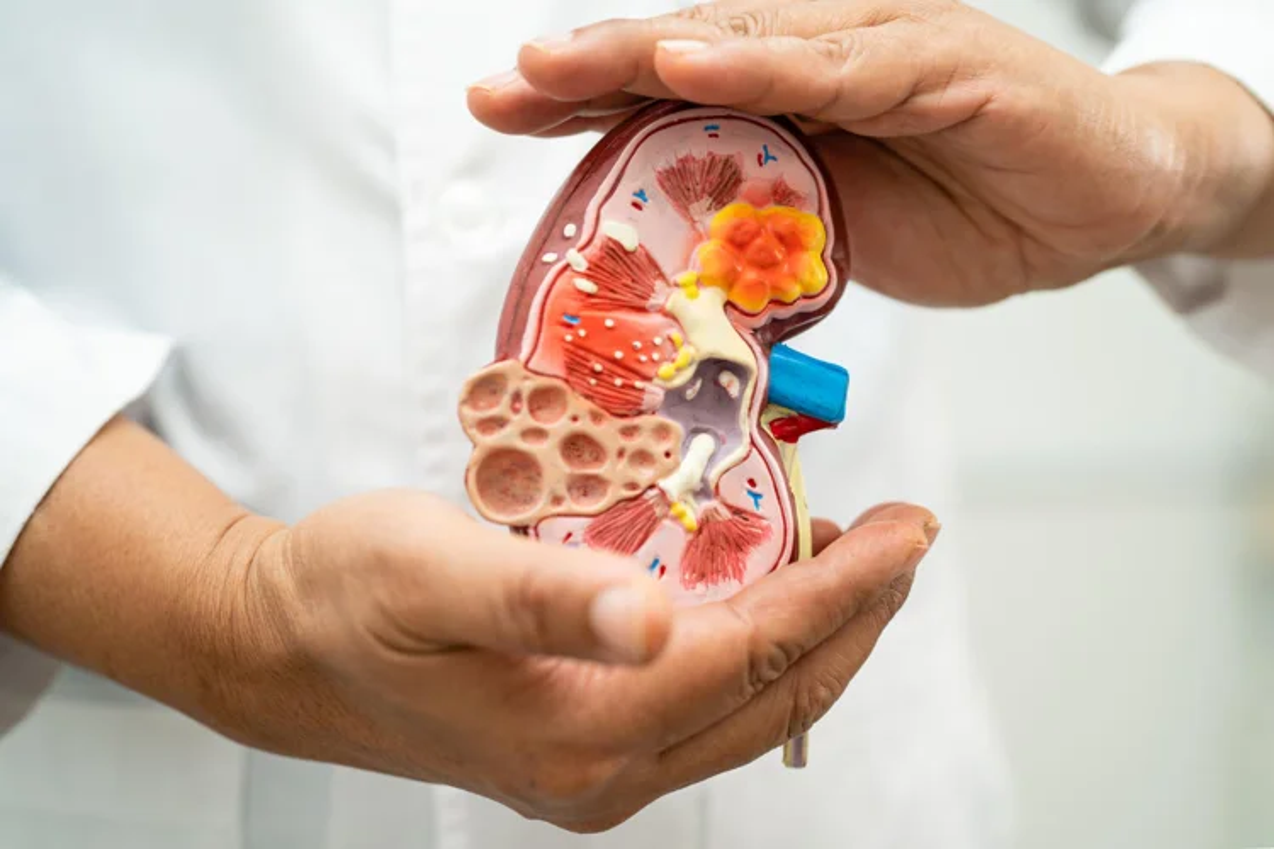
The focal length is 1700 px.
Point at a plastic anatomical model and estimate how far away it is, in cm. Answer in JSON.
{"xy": [668, 352], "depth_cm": 40.9}
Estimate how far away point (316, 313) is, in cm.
48.0
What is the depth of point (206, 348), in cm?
47.8
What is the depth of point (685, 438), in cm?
41.2
